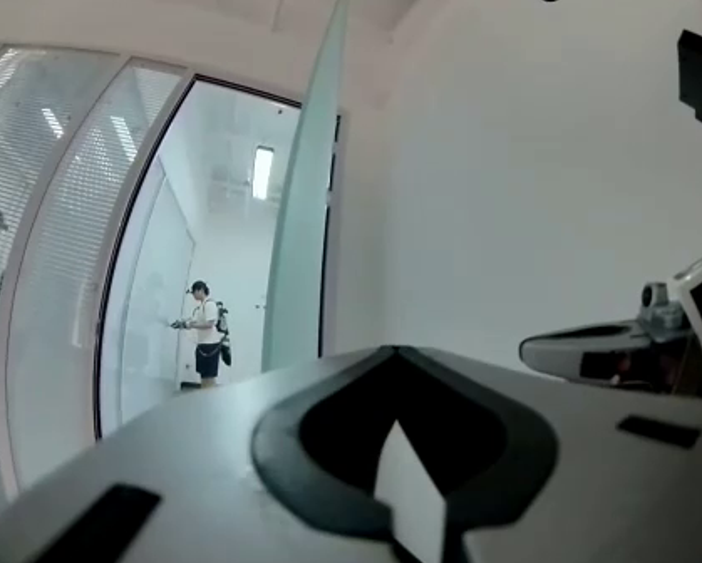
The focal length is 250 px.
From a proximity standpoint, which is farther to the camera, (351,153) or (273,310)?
(351,153)

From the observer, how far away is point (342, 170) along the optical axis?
126.7 cm

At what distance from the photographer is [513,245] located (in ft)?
1.930

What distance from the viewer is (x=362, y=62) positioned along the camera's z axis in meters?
1.481

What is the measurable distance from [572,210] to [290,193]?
600 millimetres

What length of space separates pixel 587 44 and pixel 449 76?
0.653 m

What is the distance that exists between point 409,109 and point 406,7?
1.550 meters

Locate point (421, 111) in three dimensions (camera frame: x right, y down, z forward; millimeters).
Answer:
(327, -833, 1025)

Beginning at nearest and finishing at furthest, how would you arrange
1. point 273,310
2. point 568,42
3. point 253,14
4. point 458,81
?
point 273,310 < point 568,42 < point 458,81 < point 253,14

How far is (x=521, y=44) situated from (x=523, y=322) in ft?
3.022

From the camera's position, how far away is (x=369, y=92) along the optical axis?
4.731ft

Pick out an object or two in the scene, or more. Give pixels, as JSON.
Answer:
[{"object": "person", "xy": [205, 330]}, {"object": "door", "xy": [309, 213]}]

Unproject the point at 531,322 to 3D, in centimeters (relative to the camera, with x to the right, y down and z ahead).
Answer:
(43.6, 12.2, 53.7)

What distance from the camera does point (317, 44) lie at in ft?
4.392

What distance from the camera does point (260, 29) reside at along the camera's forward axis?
3.895 ft

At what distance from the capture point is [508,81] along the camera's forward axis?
562mm

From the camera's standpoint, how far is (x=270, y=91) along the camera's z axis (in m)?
1.167

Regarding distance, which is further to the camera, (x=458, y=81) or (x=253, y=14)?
(x=253, y=14)
